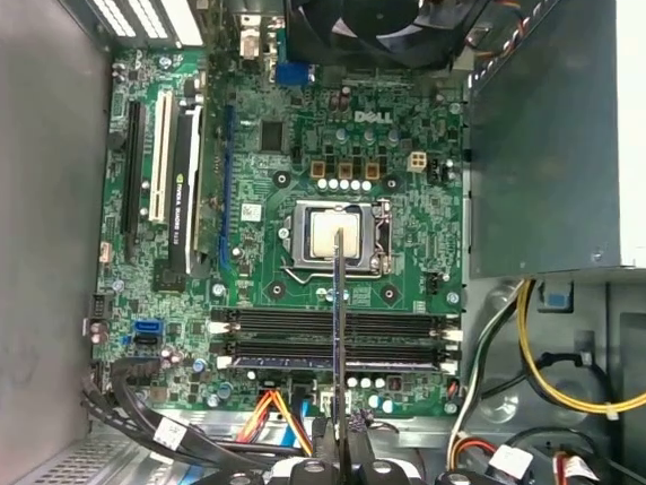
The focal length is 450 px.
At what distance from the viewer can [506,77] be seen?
27.1 cm

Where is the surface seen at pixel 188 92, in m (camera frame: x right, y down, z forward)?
(-0.093, -0.103, 0.307)

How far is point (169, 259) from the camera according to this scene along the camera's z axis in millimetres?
229

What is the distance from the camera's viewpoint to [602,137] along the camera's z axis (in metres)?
0.181

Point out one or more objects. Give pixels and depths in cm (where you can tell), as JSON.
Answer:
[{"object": "strip", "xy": [338, 323]}, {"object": "round black fan", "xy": [352, 10], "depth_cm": 22.0}]

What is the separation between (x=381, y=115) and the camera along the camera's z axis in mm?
315

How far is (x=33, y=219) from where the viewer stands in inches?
8.95

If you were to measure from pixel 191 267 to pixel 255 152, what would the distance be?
108 millimetres

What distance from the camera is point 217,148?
0.264 m

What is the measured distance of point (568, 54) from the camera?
0.681 feet

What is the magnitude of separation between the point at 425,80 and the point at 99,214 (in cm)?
23.8

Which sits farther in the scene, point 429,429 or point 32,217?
point 429,429

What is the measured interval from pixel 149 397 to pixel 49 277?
9.8cm

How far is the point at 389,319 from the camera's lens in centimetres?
29.4

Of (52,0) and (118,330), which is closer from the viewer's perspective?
(52,0)

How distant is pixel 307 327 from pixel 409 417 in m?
0.091

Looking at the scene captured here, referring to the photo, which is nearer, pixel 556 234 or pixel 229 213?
pixel 556 234

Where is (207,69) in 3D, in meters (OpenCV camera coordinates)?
(-0.061, -0.091, 0.237)
